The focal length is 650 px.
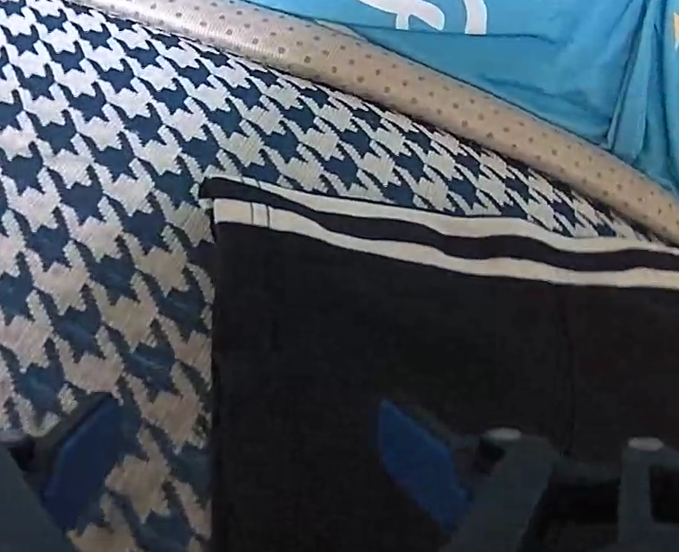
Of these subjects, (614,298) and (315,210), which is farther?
(614,298)

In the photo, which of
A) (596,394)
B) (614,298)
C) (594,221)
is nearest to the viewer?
(596,394)

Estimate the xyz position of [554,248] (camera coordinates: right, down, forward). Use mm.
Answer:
(88, -11, 253)

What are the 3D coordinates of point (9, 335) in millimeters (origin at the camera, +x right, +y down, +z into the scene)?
(-94, 18, 167)

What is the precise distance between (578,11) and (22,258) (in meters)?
0.264

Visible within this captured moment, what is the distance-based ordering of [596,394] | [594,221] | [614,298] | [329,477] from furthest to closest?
[594,221] > [614,298] > [596,394] > [329,477]

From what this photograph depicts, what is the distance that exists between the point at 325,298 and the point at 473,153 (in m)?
0.132

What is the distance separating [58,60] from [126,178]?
77 millimetres

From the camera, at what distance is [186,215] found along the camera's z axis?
0.213 metres

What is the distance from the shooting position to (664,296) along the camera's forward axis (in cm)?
25.6

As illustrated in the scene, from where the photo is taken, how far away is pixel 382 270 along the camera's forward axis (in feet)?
0.699

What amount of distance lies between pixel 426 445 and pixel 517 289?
0.422 ft

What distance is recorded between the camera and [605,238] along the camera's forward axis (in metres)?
0.268

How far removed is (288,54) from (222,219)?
4.96 inches

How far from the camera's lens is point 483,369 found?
0.668 feet

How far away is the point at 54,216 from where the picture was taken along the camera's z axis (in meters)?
0.196

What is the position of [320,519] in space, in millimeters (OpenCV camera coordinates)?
(-4, 63, 160)

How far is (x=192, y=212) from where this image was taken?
21.5 centimetres

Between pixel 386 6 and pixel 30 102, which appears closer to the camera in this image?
pixel 30 102

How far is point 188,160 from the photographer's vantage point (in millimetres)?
229

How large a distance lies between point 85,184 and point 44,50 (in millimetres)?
84

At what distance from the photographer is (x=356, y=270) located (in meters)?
0.208

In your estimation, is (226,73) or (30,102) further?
(226,73)
